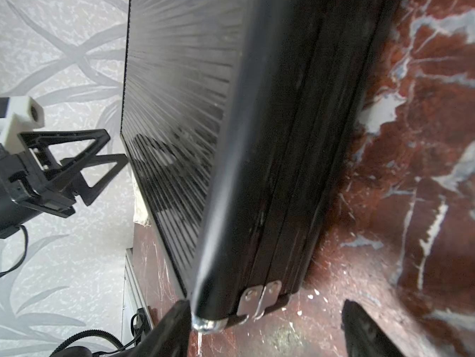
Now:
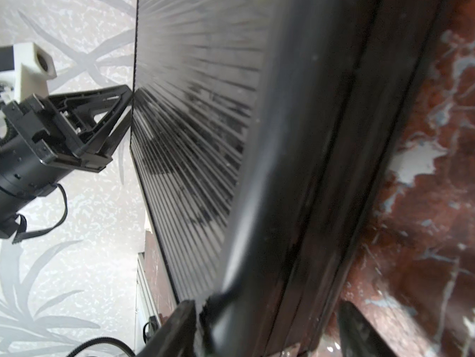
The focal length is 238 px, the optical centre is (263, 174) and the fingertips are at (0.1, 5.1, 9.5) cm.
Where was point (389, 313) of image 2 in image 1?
[360, 251]
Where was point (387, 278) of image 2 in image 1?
[358, 220]
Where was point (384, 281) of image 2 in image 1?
[356, 223]
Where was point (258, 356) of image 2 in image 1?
[242, 284]
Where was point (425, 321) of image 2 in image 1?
[389, 250]
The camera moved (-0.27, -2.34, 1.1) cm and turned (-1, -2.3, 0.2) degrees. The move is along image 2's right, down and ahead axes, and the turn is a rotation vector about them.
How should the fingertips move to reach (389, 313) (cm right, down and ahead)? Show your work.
Match in image 1: (360, 251)
Lens distortion: small
Corrected for the turn = (360, 251) rotated by (1, 2.3, -0.2) degrees = (371, 247)
Disparity in y = 247 - 313 = -66 px
Pixels from centre = 247 - 174 = 73 px
Depth = (focal length * move down - pixels from centre * move ahead) / disparity = (238 * (-2.34) - 73 * 1.1) / (-66) = (-556.92 - 80.3) / (-66) = -637.22 / (-66) = 9.7 cm
Right of the camera: about 5.1 cm
Down from the camera: about 5.2 cm
From the fingertips = (right, down, depth) - fingertips = (5.1, 5.2, 9.7) - (0.1, 5.1, 9.5) = (5.0, 0.1, 0.2) cm
Between the fingers? no
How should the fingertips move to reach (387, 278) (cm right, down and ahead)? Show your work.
Match in image 1: (358, 220)
Lens distortion: small
Corrected for the turn = (358, 220) rotated by (1, 2.3, -0.2) degrees = (369, 216)
Disparity in y = 216 - 278 = -62 px
Pixels from centre = 216 - 174 = 42 px
Depth = (focal length * move down - pixels from centre * move ahead) / disparity = (238 * (-2.34) - 42 * 1.1) / (-62) = (-556.92 - 46.2) / (-62) = -603.12 / (-62) = 9.7 cm
Right of the camera: about 5.1 cm
Down from the camera: about 4.0 cm
From the fingertips = (right, down, depth) - fingertips = (5.1, 4.0, 9.7) - (0.1, 5.1, 9.5) = (5.0, -1.1, 0.2) cm
Between the fingers? no
